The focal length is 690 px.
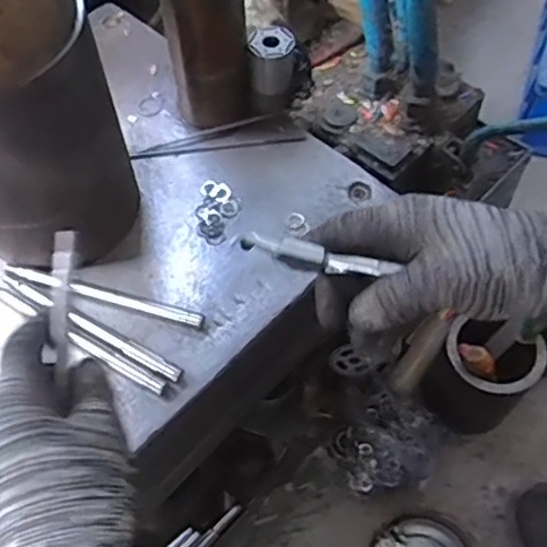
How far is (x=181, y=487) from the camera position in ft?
2.641

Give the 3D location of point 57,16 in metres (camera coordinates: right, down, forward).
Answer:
(-0.124, -0.146, 0.393)

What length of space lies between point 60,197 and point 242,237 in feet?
0.490

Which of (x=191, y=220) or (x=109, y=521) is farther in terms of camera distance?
(x=191, y=220)

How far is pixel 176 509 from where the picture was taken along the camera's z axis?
0.805 metres

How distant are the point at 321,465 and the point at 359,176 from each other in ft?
1.490

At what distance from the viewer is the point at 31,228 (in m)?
0.490

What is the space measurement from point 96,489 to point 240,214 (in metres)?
0.289

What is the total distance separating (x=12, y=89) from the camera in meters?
0.387

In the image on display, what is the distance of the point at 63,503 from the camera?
31.4cm

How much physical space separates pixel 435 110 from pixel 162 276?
1.205 ft

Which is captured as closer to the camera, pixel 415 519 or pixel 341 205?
pixel 341 205

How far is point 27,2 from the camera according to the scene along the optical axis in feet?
1.194

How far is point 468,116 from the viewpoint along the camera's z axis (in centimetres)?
78.4

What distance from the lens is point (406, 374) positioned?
2.856 ft

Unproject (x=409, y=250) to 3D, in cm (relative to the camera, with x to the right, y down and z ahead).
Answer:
(7.6, -1.3, 39.5)

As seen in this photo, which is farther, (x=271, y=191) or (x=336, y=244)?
(x=271, y=191)

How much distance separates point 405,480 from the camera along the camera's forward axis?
2.702 feet

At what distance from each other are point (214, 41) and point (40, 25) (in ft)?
0.612

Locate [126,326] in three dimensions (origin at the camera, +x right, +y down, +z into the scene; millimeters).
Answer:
(-109, 39, 505)

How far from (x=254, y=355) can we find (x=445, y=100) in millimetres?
344

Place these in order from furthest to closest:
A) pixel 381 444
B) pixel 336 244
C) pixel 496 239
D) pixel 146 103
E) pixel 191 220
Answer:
pixel 381 444 → pixel 146 103 → pixel 191 220 → pixel 336 244 → pixel 496 239

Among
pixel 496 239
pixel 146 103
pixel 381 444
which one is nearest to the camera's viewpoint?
pixel 496 239
